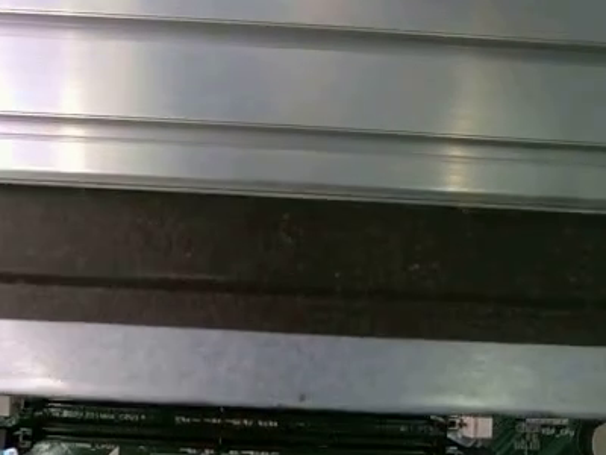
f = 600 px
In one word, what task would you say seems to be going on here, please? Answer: Assembly
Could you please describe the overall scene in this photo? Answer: The photo is a close-up of long, shiny silver metal surfaces running across the frame, with a dark brownish band between them. Along the bottom edge, part of a green circuit board with dark slots and small white printed labels is visible.
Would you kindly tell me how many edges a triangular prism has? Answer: Nine edges
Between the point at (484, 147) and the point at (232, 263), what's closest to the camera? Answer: the point at (232, 263)
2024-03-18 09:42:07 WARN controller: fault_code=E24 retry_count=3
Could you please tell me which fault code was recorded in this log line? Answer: The recorded fault code is E24.
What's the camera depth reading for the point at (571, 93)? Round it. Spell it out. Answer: twenty-five centimetres
